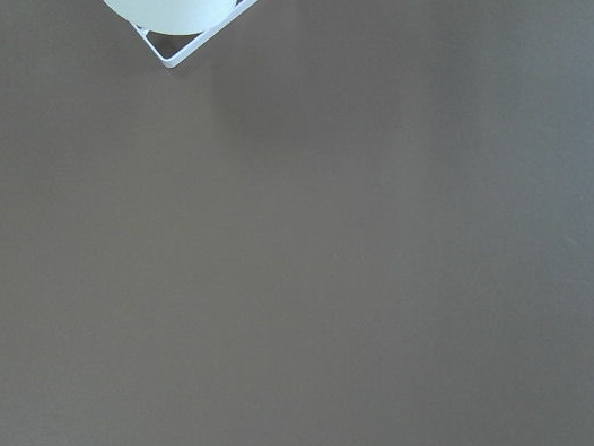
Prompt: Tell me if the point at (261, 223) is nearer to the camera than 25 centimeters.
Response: nope

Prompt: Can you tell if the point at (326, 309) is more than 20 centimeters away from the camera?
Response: yep

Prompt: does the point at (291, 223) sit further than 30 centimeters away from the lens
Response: yep

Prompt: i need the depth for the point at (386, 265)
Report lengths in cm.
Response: 36.4 centimeters

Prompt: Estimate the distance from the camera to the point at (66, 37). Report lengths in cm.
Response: 34.9 centimeters

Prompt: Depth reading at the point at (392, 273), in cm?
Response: 36.4 centimeters

